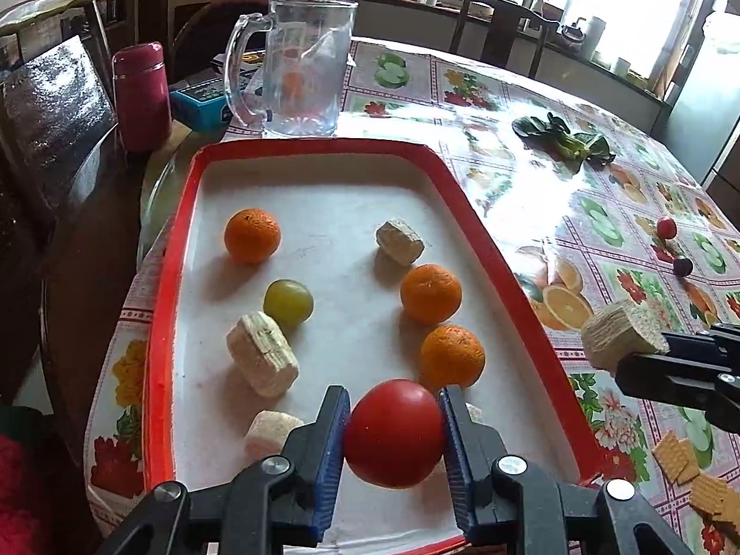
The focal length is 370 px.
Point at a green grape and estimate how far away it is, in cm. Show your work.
Position in the image: (289, 302)
Edge pixels: (269, 284), (305, 320)
Apparent size = sqrt((305 - 269)^2 + (320 - 284)^2) = 51 px
Real size: about 2.8 cm
Depth = focal length * real size / apparent size = 370 * 2.8 / 51 = 20.3 cm
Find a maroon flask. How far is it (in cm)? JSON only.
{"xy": [143, 98], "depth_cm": 30.0}
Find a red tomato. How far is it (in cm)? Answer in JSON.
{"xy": [395, 432], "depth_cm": 10.1}
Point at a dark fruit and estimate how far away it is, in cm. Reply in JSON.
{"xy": [683, 265], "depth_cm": 33.6}
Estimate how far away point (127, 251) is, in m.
0.251
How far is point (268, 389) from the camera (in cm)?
16.1
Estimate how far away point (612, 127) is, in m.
0.566
